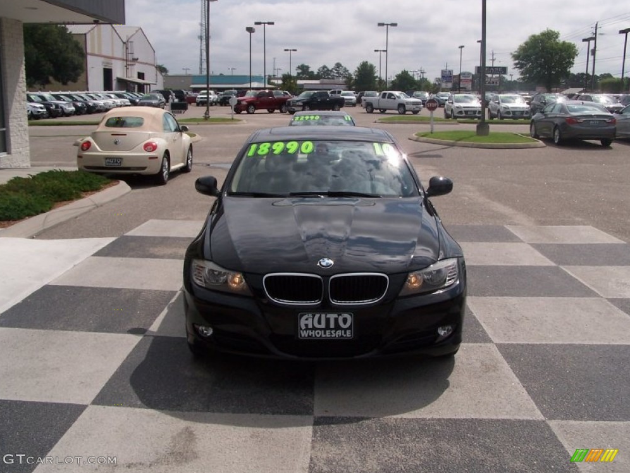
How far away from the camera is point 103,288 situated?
6.52 meters

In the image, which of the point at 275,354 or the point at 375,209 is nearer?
the point at 275,354

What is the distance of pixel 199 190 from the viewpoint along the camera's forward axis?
19.8 ft

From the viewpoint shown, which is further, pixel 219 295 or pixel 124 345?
pixel 124 345

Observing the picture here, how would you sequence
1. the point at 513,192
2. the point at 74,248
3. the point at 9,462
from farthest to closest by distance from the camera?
1. the point at 513,192
2. the point at 74,248
3. the point at 9,462

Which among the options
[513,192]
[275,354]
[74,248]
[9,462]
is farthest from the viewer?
[513,192]

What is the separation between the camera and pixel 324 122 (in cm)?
1359

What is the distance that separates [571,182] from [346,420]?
1142cm

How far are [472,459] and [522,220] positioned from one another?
7.08m

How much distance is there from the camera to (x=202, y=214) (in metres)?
10.4

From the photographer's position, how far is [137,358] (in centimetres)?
487

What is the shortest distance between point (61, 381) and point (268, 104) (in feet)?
151

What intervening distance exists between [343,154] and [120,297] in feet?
8.15

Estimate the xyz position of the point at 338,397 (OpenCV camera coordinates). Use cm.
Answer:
(15, 103, 427)

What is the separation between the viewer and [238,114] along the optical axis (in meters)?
49.7

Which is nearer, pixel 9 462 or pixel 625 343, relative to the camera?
pixel 9 462

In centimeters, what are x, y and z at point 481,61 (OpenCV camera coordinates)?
(574, -606, 2299)

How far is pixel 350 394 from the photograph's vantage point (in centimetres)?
431

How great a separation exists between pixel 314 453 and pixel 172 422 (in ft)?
2.98

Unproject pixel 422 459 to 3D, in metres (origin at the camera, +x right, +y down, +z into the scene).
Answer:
(0.57, 1.19, 3.54)

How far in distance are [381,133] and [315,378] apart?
2914 millimetres

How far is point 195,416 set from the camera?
158 inches

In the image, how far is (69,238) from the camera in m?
8.71
